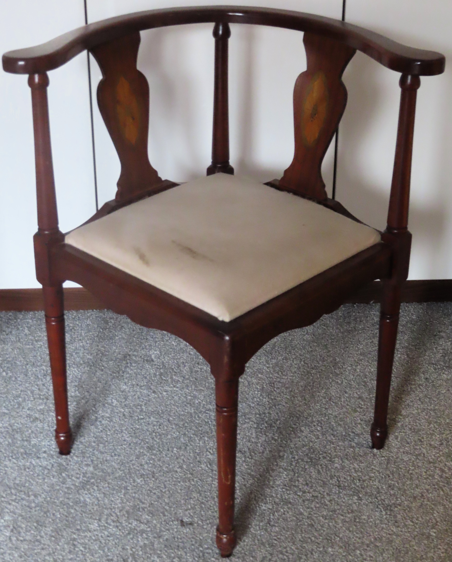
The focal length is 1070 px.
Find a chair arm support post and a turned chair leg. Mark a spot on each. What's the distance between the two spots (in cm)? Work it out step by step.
Chair arm support post: pixel (43, 181), depth ≈ 167.6 cm
Turned chair leg: pixel (225, 462), depth ≈ 160.6 cm
Gap across the image ≈ 51.7 cm
Depth gap = 167.6 − 160.6 = 7.0 cm
Straight-line distance = √(gap across the image² + depth gap²) = √(51.7² + 7.0²) = 52.2 cm
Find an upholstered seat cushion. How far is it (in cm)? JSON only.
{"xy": [223, 241], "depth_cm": 164.8}
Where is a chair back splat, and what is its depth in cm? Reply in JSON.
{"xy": [126, 112], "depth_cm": 181.4}
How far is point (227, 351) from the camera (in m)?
1.51
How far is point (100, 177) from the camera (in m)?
2.17
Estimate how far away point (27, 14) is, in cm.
200.0
